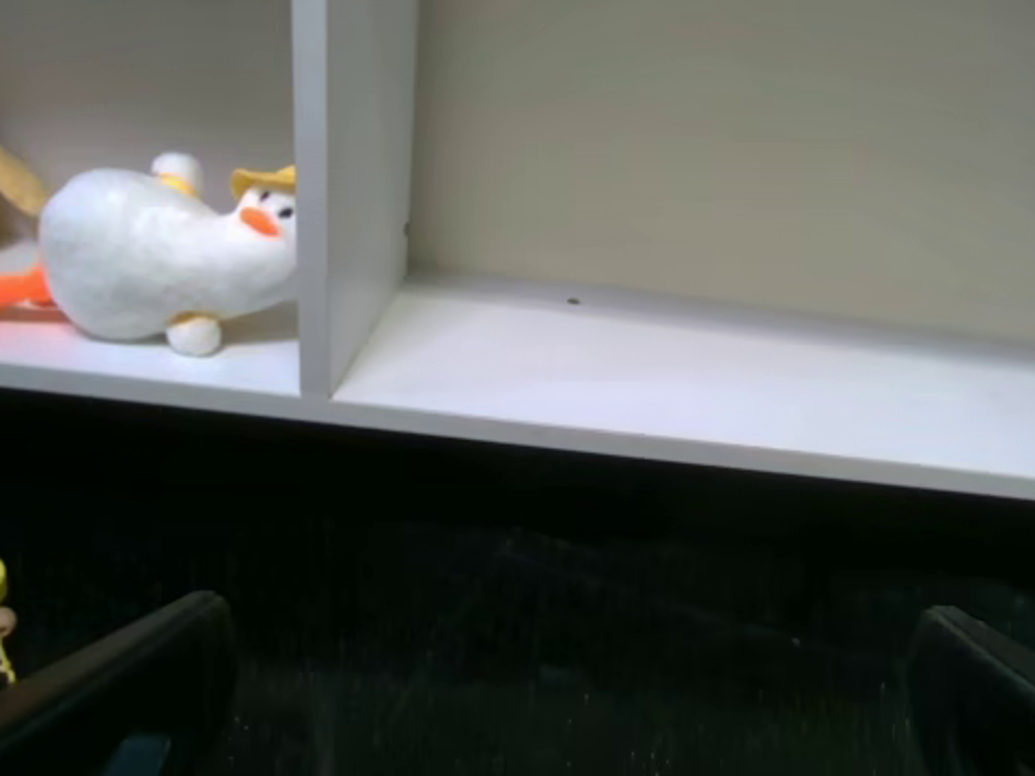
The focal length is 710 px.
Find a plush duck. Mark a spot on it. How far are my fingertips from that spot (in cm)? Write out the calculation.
Where the fingertips would meet: pixel (574, 611), depth ≈ 9.9 cm
Plush duck: pixel (160, 268), depth ≈ 29.6 cm
Forward = object depth - fingertip depth = 29.6 - 9.9 = 19.7 cm
Right of the fingertips ≈ -17.4 cm
Down from the fingertips ≈ -8.4 cm
Straight-line distance = √(forward² + right² + down²) = √(19.7² + (-17.4)² + (-8.4)²) = 27.6 cm
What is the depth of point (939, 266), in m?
0.475
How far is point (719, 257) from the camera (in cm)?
47.0
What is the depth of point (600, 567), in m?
0.360
